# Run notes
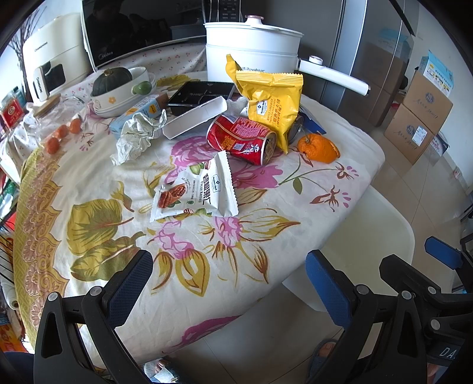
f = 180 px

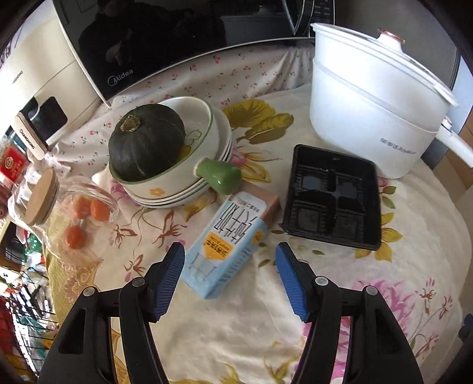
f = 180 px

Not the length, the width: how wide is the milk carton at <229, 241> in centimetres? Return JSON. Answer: {"value_cm": 5.3}
